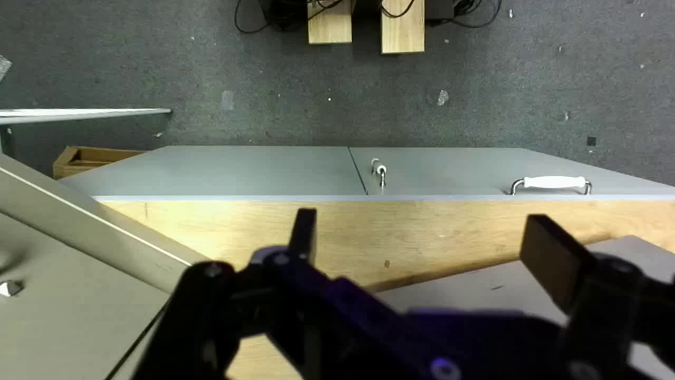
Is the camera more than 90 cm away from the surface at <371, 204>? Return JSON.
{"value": false}

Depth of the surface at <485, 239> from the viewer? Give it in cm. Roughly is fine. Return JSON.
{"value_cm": 60}

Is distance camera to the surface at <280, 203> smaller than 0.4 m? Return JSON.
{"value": false}

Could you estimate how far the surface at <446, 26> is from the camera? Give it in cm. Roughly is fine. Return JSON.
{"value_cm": 158}

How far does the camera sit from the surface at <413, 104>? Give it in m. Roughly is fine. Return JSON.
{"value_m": 1.63}

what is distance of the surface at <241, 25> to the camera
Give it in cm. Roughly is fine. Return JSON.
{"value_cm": 157}

